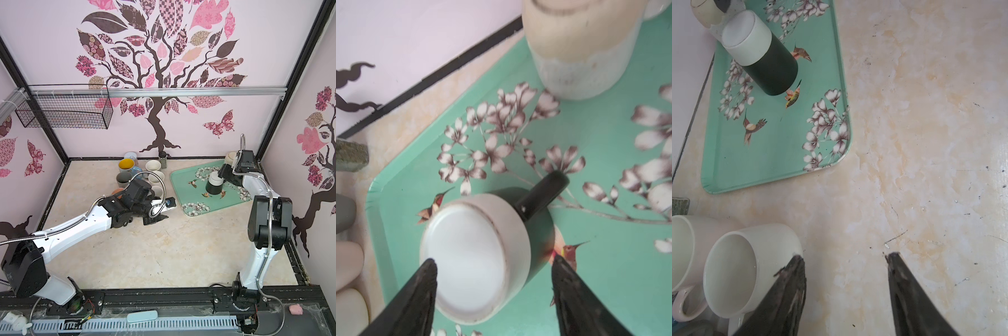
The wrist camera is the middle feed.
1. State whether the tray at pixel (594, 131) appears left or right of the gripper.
right
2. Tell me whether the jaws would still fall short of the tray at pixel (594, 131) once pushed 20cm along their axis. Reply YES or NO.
NO
